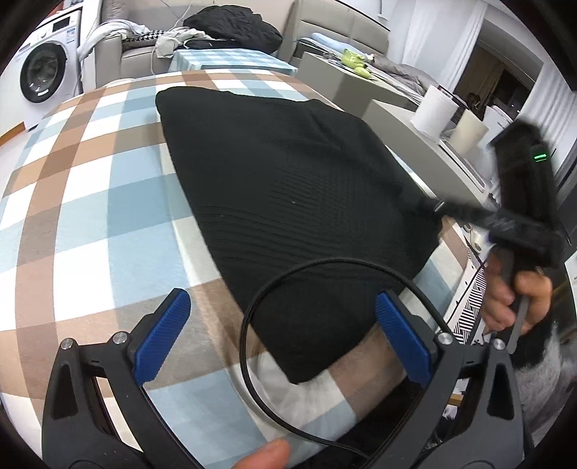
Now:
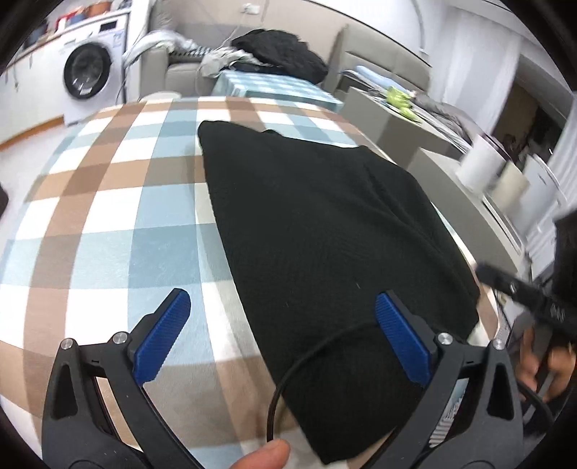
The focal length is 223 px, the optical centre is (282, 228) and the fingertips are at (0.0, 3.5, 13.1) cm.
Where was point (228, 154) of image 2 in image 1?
[185, 117]
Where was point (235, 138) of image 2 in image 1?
[191, 100]
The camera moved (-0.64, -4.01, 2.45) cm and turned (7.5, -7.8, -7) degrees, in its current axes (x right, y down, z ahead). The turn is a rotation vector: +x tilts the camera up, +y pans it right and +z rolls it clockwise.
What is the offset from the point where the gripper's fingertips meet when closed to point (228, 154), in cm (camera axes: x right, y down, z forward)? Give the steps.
In image 1: (185, 117)
Lens distortion: too large to triangulate
Depth by eye ≈ 28.5 cm
Right of the camera ≈ -7.4 cm
Down from the camera ≈ -10.0 cm
Offset = (right, down, depth) - fingertips = (-7.4, -10.0, 28.5) - (0.0, 3.5, 13.1) = (-7.4, -13.5, 15.4) cm
Between the fingers? no
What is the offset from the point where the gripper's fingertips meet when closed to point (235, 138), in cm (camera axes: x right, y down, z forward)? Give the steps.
In image 1: (191, 100)
Lens distortion: too large to triangulate
Depth by eye ≈ 31.6 cm
Right of the camera ≈ -7.2 cm
Down from the camera ≈ -13.8 cm
Offset = (right, down, depth) - fingertips = (-7.2, -13.8, 31.6) - (0.0, 3.5, 13.1) = (-7.2, -17.3, 18.5) cm
Between the fingers? no
